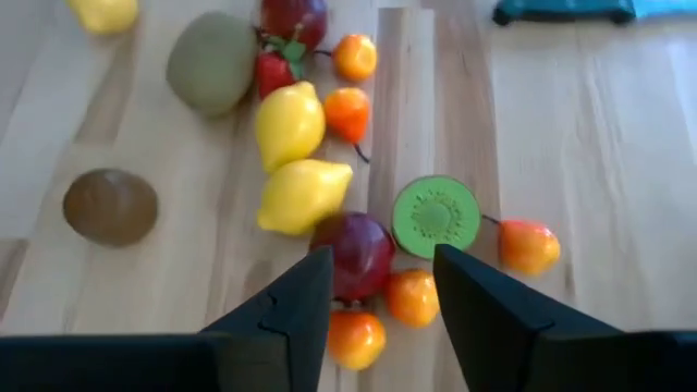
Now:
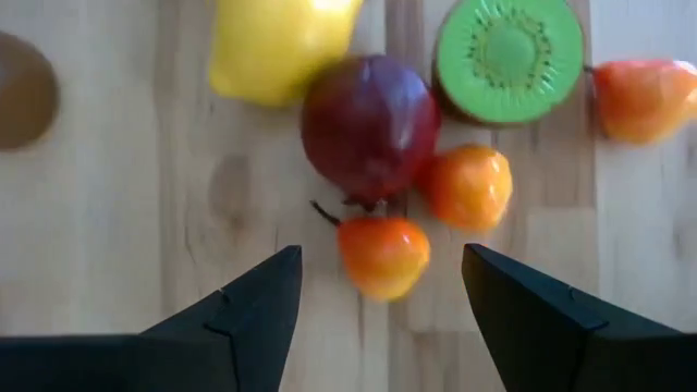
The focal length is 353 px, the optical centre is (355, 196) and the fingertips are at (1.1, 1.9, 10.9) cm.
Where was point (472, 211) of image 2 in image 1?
[413, 312]
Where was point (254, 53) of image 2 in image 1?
[285, 207]
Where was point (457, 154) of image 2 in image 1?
[404, 274]
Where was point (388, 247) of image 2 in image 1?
[359, 330]
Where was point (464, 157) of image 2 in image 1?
[408, 276]
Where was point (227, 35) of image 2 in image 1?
[270, 196]
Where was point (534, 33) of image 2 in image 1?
[450, 206]
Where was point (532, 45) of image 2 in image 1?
[449, 213]
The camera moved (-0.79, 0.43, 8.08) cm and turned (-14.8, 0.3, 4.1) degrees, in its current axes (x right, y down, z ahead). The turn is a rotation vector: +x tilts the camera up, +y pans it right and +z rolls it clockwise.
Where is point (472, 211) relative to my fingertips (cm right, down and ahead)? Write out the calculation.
Match in image 1: (413, 312)
Lens distortion: small
Corrected for the turn = (413, 312) rotated by (14.8, -0.3, -4.1) degrees = (413, 213)
Parallax in x = 413 − 472 = -59 px
Pixels from centre = 413 − 355 = 58 px
Depth = (focal length × move right − pixels from centre × move ahead) / parallax = (353 × (-0.79) − 58 × 8.08) / (-59) = (-278.87 − 468.64) / (-59) = -747.51 / (-59) = 12.7 cm
Right of the camera = (x − centre x) × depth / focal length = (472 − 355) × 12.7 / 353 = 4.2 cm
Down from the camera = (y − centre y) × depth / focal length = (211 − 196) × 12.7 / 353 = 0.5 cm
Offset = (right, down, depth) − fingertips = (4.2, 0.5, 12.7) − (1.1, 1.9, 10.9) = (3.1, -1.4, 1.8) cm
Would the fingertips close on that exact spot? no
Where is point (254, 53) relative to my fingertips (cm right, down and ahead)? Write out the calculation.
Match in image 1: (285, 207)
Lens distortion: small
Corrected for the turn = (285, 207) rotated by (14.8, -0.3, -4.1) degrees = (279, 120)
Parallax in y = 120 − 53 = 67 px
Pixels from centre = 120 − 196 = -76 px
Depth = (focal length × move down − pixels from centre × move ahead) / parallax = (353 × 0.43 − (-76) × 8.08) / 67 = (151.79 − (-614.08)) / 67 = 765.87 / 67 = 11.4 cm
Right of the camera = (x − centre x) × depth / focal length = (254 − 355) × 11.4 / 353 = -3.3 cm
Down from the camera = (y − centre y) × depth / focal length = (53 − 196) × 11.4 / 353 = -4.6 cm
Offset = (right, down, depth) − fingertips = (-3.3, -4.6, 11.4) − (1.1, 1.9, 10.9) = (-4.4, -6.5, 0.5) cm
Would the fingertips close on that exact spot? no
